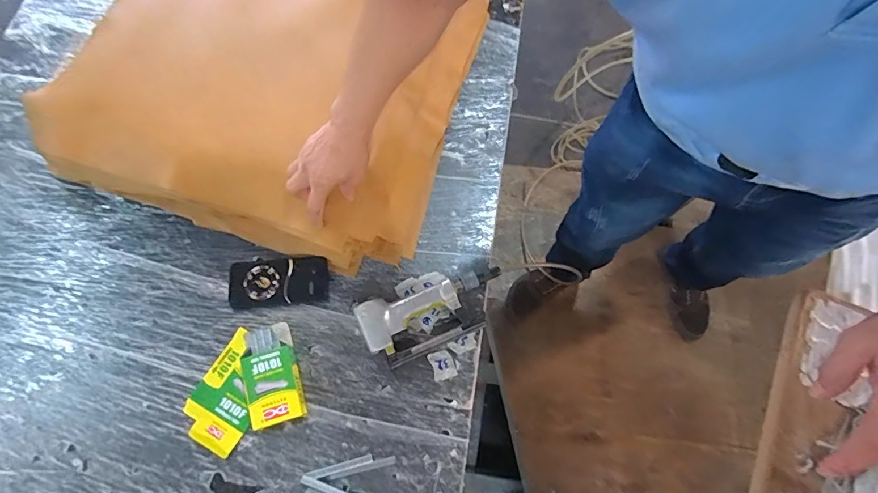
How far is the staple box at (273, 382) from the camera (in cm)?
69.0
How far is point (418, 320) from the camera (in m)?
0.709
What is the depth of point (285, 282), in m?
0.739
